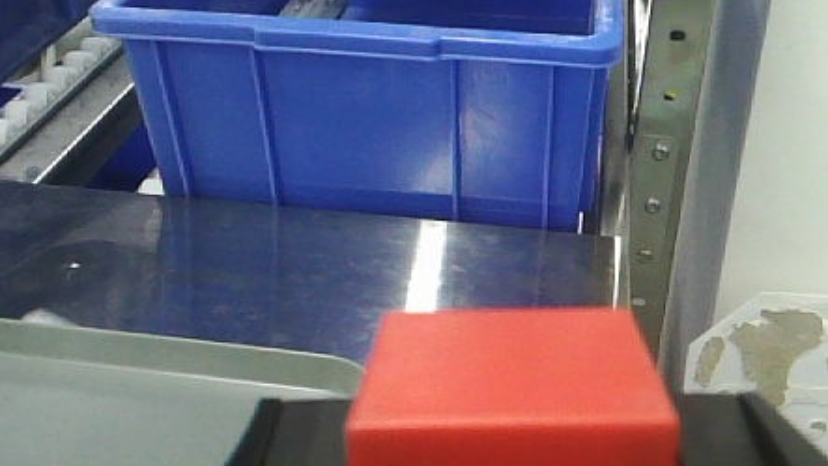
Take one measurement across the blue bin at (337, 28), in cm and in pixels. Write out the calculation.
Physical size ~ 34.1 cm
Edges: (94, 10), (619, 50)
Size in pixels = sqrt((619 - 94)**2 + (50 - 10)**2) = 527 px
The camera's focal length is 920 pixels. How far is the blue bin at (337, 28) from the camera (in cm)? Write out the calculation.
Distance = focal length * physical size / size in pixels = 920 * 34.1 / 527 = 59.5 cm
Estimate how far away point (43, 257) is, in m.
0.579
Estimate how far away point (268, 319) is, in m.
0.531
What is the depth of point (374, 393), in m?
0.091
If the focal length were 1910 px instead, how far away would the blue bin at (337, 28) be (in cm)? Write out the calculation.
Distance = focal length * physical size / size in pixels = 1910 * 34.1 / 527 = 123.6 cm
